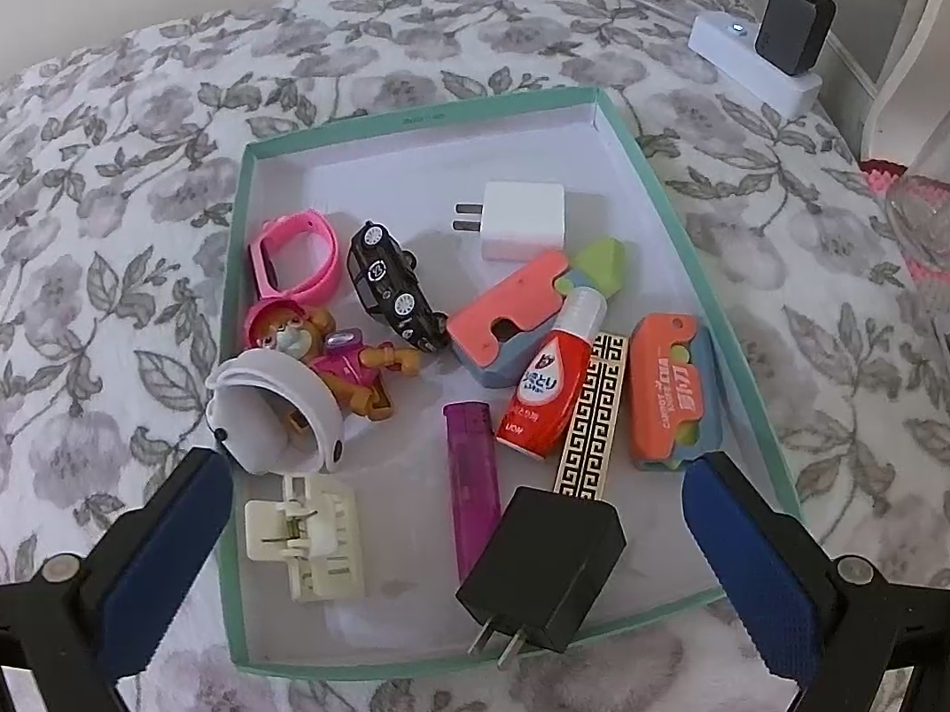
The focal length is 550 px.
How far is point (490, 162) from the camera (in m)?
0.34
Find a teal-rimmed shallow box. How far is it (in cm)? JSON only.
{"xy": [401, 170], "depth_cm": 34.2}
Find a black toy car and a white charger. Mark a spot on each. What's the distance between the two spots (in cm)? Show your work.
Black toy car: at (381, 270), depth ~ 25.9 cm
White charger: at (519, 222), depth ~ 27.6 cm
Gap in the image plane ~ 7.3 cm
Depth gap = 27.6 - 25.9 = 1.7 cm
Total distance = sqrt(gap in the image plane**2 + depth gap**2) = sqrt(7.3**2 + 1.7**2) = 7.5 cm
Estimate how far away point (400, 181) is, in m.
0.34
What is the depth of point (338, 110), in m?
0.39
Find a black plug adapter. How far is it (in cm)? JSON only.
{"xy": [795, 30], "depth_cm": 31.6}
